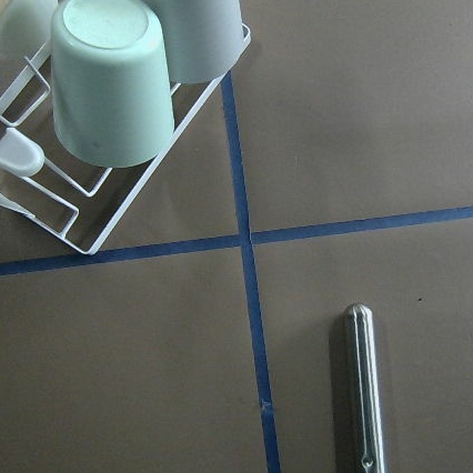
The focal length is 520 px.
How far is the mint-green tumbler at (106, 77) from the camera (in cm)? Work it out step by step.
Actual size ~ 6.4 cm
Edges: (52, 84), (167, 71)
Size in pixels = sqrt((167 - 52)**2 + (84 - 71)**2) = 116 px
Distance = focal length * actual size / size in pixels = 520 * 6.4 / 116 = 28.7 cm
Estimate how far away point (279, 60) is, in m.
0.438
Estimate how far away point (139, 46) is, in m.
0.273
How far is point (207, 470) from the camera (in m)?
0.398
